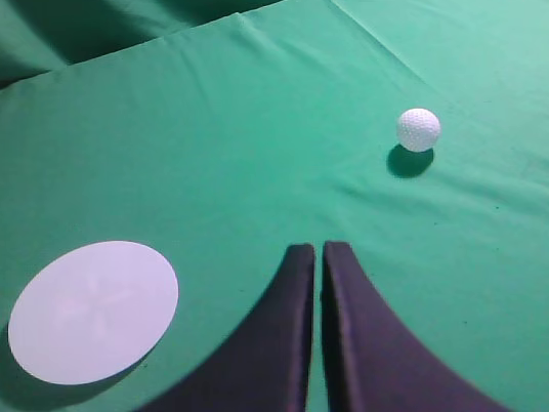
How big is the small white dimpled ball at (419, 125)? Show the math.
True size ≈ 3.9 cm
Edges: (419, 109), (419, 152)
Apparent size = 152 - 109 = 43 px
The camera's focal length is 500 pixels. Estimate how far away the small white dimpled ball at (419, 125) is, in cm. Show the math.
Depth = focal length · true size / apparent size = 500 · 3.9 / 43 = 45.3 cm
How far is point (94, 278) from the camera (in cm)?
40.0
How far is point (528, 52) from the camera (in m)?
0.574
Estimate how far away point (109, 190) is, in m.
0.486
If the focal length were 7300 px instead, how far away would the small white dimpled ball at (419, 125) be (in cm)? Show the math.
Depth = focal length · true size / apparent size = 7300 · 3.9 / 43 = 662.1 cm
